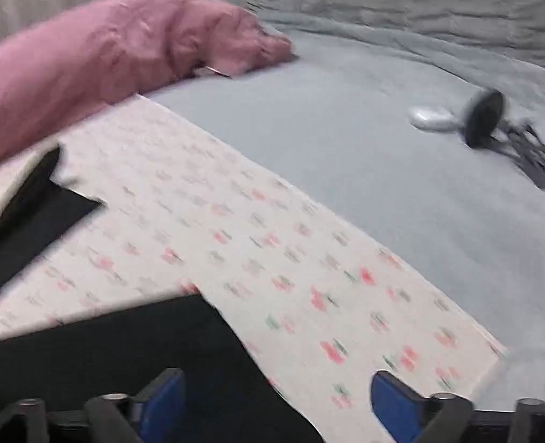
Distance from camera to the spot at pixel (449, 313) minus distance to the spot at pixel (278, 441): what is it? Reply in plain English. Around 2.1 inches, I think.
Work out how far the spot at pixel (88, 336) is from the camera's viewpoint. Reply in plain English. About 9.0 inches from the camera.
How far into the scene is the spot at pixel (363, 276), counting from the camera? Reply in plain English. Its depth is about 10.1 inches.
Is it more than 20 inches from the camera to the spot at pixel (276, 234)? No.
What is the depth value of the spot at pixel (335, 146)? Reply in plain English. Maybe 16.6 inches.
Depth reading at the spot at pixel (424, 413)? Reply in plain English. Looks like 3.4 inches.
